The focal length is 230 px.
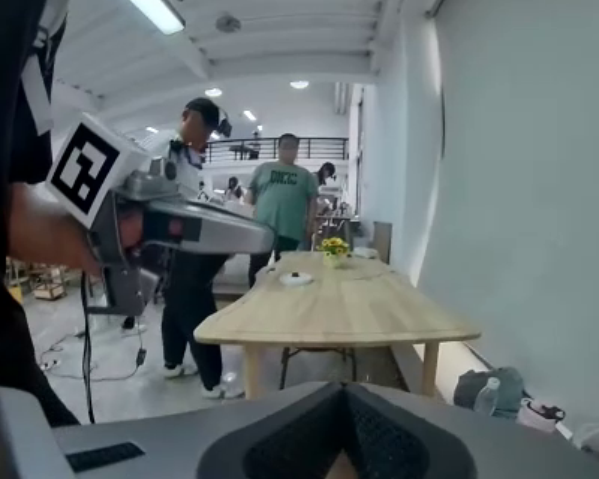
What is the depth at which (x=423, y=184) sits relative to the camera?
4.352 feet

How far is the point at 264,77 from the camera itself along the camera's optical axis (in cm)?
248.3

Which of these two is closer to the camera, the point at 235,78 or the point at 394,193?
the point at 394,193

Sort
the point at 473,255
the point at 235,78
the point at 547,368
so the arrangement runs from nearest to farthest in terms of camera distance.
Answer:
the point at 547,368
the point at 473,255
the point at 235,78

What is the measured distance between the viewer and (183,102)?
544.2cm

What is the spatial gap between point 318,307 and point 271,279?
41.1 centimetres

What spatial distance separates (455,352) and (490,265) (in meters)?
0.469

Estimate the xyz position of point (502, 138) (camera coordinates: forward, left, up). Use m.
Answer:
(0.666, -0.776, 0.443)

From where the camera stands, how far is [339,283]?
0.986 meters

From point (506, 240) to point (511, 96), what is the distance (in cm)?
57.5

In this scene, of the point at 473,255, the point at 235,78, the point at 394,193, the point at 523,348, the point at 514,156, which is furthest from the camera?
the point at 235,78

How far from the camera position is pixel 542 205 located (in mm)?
477

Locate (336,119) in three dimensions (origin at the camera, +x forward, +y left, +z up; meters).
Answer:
(7.740, -1.171, 4.325)

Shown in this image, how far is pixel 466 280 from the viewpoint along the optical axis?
89.7 centimetres

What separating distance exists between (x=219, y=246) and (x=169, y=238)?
4.1 cm

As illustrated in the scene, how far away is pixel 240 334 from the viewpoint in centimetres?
56.6

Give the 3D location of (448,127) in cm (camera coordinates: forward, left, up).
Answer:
(112.3, -84.2, 69.7)

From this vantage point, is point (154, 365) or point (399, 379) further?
point (154, 365)

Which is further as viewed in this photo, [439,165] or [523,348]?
[439,165]

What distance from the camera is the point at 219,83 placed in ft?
8.415

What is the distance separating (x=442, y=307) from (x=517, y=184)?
1.779 ft

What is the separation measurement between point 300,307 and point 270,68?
9.225 feet

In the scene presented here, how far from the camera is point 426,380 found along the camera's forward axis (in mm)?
602
